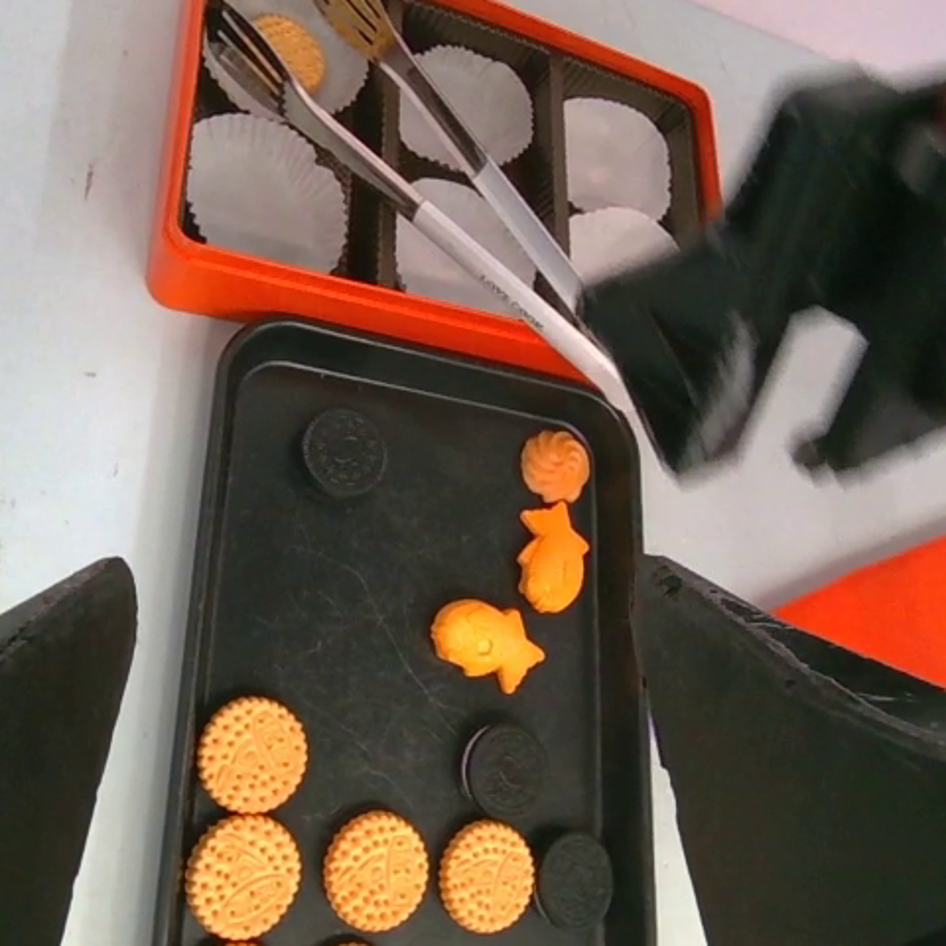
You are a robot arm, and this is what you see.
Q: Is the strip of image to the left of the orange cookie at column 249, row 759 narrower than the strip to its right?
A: Yes.
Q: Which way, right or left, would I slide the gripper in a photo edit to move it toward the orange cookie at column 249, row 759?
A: Left.
